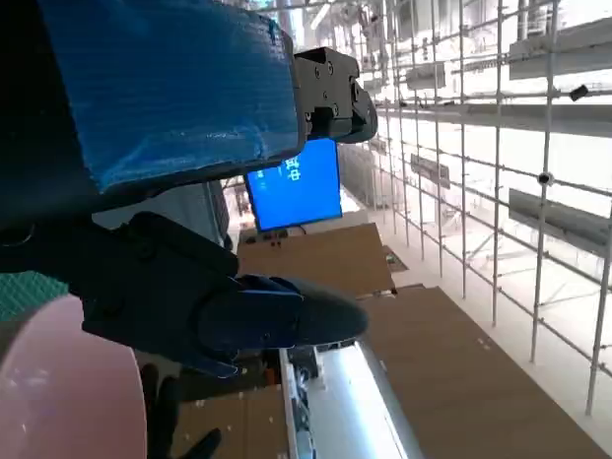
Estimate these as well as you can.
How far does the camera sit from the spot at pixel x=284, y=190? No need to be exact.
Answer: 141 cm from the camera.
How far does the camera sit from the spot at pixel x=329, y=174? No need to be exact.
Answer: 140 cm from the camera.
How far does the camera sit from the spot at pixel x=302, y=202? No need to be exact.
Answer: 145 cm from the camera.
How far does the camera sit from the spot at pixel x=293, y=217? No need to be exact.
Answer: 148 cm from the camera.
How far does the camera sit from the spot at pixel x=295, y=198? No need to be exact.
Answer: 144 cm from the camera.
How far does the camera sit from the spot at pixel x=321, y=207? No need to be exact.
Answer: 147 cm from the camera.
